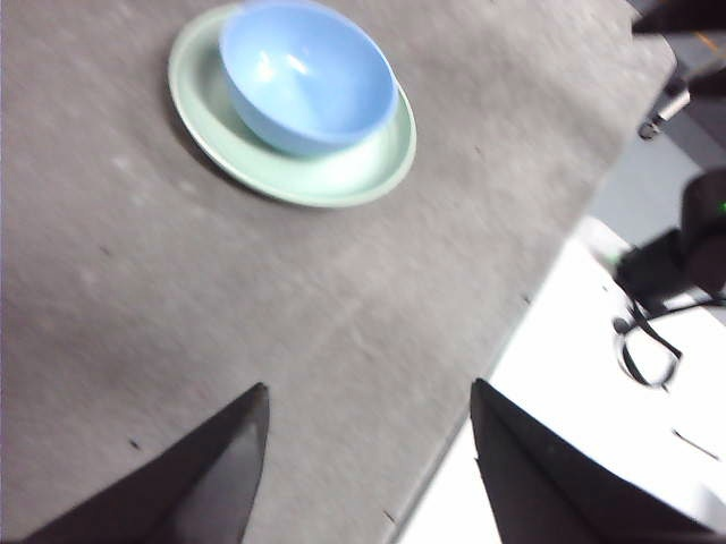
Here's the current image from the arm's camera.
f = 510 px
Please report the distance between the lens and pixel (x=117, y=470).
Depth: 27.7 cm.
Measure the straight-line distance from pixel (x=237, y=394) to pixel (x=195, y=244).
Around 10.6 cm, point to point.
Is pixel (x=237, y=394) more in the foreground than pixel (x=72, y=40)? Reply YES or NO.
YES
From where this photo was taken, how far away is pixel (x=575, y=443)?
Roughly 40.7 cm.
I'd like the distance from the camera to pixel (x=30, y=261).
30.2 cm from the camera.
